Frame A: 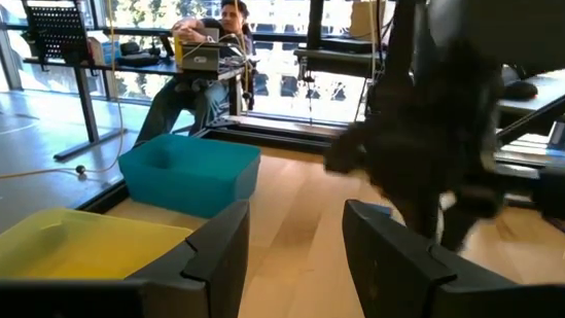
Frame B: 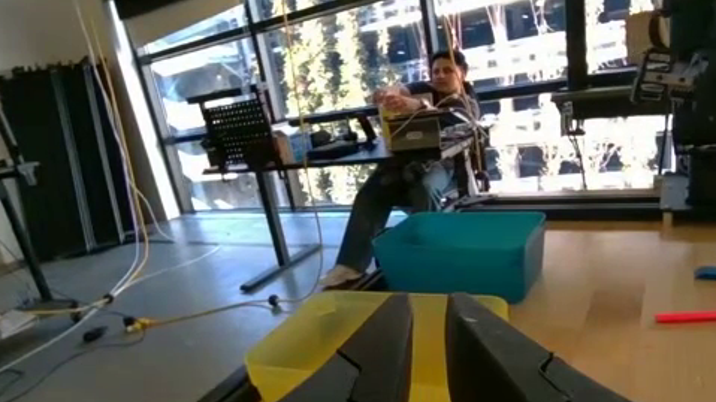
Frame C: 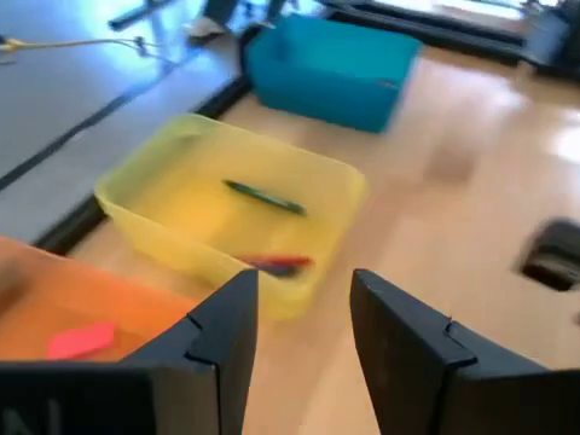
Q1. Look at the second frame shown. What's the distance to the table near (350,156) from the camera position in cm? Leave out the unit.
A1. 254

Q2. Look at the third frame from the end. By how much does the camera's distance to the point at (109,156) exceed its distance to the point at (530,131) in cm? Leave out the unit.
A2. 220

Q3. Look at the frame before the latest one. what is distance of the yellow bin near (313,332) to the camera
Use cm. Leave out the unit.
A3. 46

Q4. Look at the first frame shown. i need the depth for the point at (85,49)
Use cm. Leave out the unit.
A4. 211

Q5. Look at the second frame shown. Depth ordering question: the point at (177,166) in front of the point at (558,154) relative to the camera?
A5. nope

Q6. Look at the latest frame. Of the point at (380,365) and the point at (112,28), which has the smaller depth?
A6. point at (380,365)

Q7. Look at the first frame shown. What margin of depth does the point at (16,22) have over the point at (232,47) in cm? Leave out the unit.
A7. 188

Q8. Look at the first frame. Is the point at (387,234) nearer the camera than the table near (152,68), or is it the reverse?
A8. point at (387,234)

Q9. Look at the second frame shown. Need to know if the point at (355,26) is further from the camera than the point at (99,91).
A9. nope

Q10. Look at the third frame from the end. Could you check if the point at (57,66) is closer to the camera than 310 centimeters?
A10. yep

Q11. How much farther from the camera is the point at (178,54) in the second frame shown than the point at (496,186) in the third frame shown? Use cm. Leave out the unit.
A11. 444

